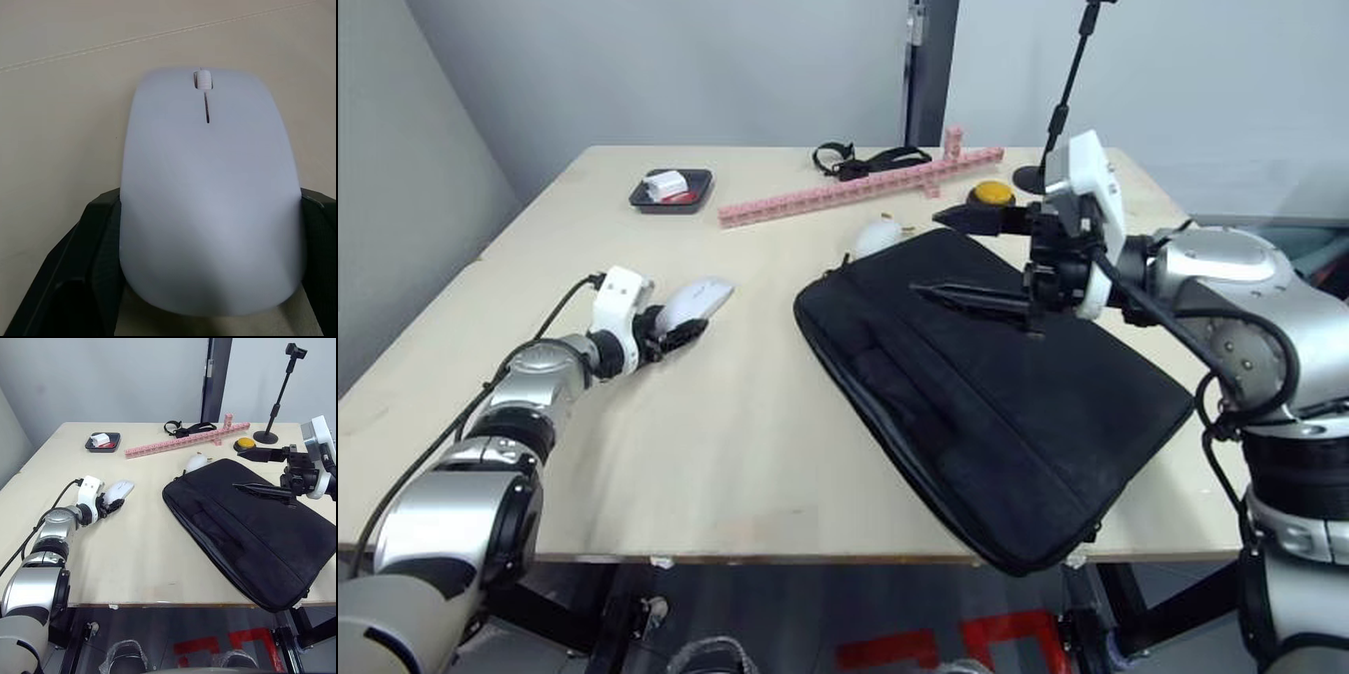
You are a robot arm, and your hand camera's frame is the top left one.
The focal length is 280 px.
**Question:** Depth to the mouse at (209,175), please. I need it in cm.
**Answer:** 8.3 cm.

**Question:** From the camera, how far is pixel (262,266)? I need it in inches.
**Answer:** The depth is 2.8 in.

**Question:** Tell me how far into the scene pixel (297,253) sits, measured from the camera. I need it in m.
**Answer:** Roughly 0.077 m from the viewpoint.

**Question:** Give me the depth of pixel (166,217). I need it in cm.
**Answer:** I'd estimate 7.7 cm.

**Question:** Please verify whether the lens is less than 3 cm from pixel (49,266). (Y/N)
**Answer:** N

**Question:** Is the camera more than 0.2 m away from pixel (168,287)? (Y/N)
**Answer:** N

